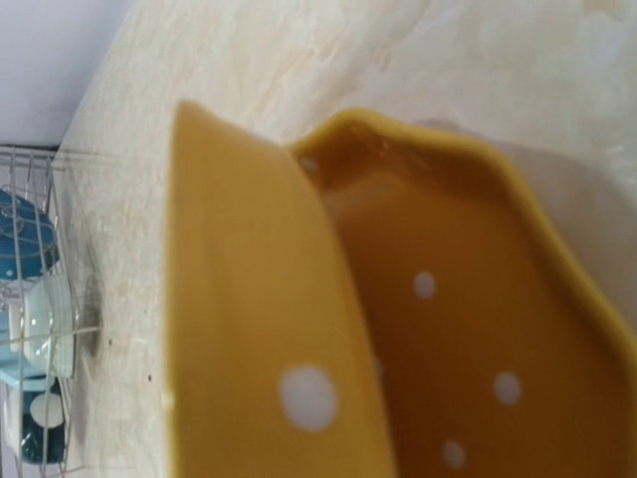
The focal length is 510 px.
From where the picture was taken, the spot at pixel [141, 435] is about 0.371 m away.
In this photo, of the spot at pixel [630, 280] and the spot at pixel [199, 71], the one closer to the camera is the spot at pixel [630, 280].
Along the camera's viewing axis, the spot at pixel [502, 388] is 0.118 m out.
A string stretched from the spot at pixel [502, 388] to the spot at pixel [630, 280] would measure 0.040 m.
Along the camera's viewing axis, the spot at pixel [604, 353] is 0.100 m out.
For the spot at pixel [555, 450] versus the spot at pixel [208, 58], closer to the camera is the spot at pixel [555, 450].
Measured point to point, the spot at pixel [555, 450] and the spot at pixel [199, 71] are 0.276 m apart.
